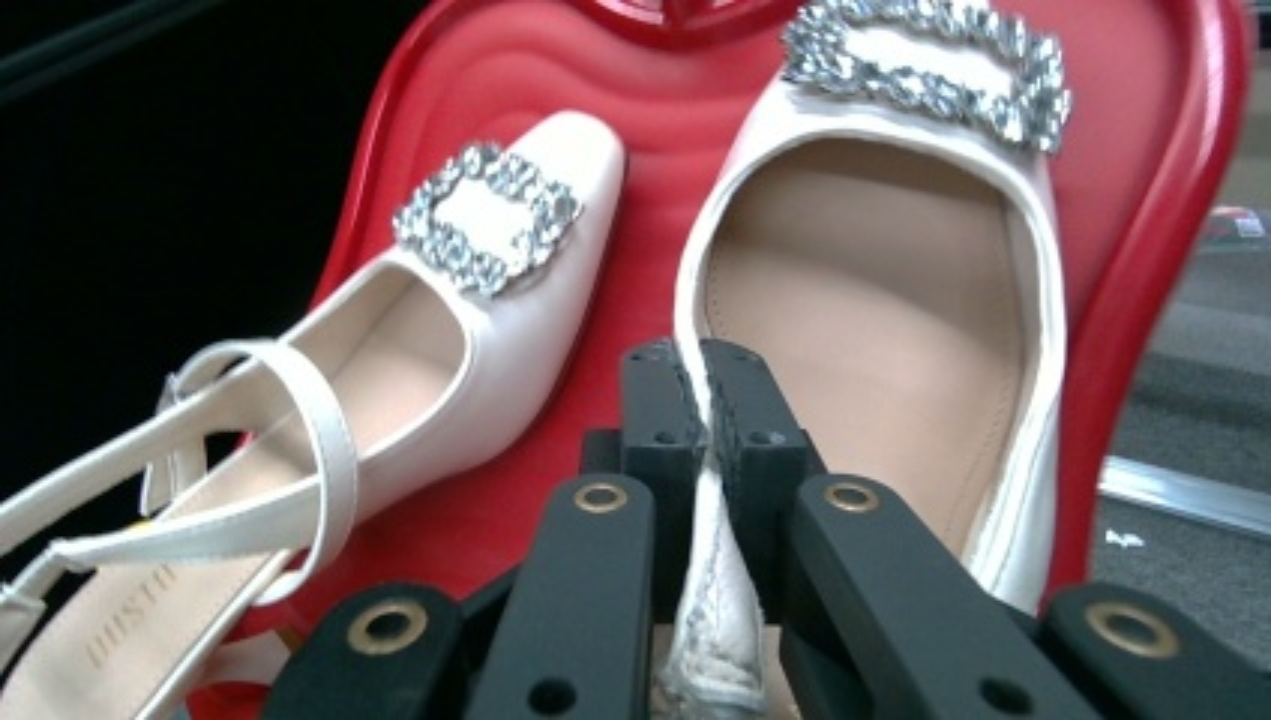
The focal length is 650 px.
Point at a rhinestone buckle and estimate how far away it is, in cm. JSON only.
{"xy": [484, 271], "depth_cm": 17.5}
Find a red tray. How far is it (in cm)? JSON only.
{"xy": [660, 67], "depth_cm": 22.0}
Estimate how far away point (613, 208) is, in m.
0.196
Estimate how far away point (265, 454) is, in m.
0.201
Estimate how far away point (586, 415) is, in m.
0.200
